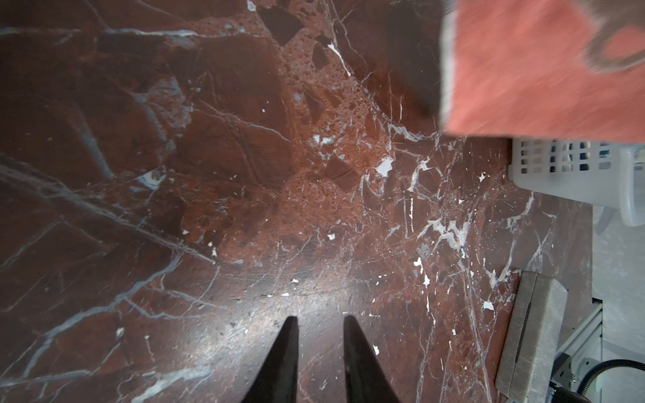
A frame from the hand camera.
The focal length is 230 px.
1. how far till the fingertips are even with the white basket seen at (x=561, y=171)
Use mm.
169
2. To line the hand up with the white basket, how far left or right, and how far up or down, in mm? Use signs: + is left and down.
-264, -4
